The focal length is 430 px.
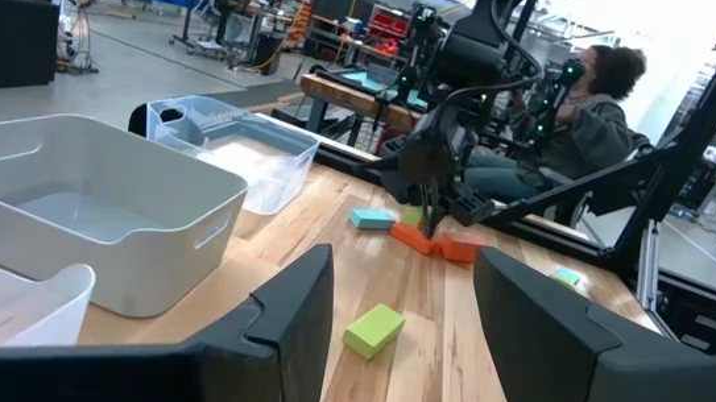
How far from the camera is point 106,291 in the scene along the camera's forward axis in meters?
0.299

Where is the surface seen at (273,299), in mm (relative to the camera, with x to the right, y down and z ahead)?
(-15, 17, 76)

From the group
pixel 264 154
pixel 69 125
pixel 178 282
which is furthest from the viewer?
pixel 264 154

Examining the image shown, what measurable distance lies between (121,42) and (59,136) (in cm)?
530.7

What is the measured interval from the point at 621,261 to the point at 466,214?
0.380m

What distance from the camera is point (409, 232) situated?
1.887 ft

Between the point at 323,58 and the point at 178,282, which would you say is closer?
the point at 178,282

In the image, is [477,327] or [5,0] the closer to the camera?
[477,327]

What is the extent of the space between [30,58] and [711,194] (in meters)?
5.446

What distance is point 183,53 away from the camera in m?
4.918

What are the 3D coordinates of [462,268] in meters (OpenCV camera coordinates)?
(0.136, 0.087, 0.552)

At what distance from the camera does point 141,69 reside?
13.987 feet

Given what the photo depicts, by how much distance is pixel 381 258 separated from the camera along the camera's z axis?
50.9 cm

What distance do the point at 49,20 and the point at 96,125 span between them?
11.660 feet

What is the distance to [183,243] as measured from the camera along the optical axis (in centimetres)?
30.0

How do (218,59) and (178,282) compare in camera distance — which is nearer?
(178,282)

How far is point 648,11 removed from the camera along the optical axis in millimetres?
3811

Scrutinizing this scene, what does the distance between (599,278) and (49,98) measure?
3.571 m

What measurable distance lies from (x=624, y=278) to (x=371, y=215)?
47.3 centimetres

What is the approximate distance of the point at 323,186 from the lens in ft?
2.210

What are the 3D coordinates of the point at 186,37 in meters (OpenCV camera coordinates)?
(-1.850, -1.772, 4.659)

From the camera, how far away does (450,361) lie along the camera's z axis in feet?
1.222

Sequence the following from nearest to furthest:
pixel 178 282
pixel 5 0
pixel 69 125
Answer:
pixel 178 282, pixel 69 125, pixel 5 0
